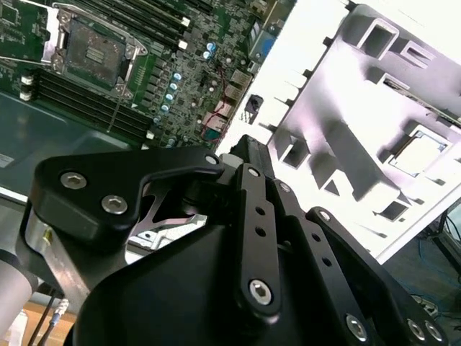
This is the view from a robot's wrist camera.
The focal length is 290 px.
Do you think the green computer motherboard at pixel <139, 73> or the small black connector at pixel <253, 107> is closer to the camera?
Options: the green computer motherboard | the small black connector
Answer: the small black connector
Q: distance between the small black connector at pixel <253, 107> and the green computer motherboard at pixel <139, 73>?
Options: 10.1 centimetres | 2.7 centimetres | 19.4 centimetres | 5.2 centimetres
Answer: 19.4 centimetres
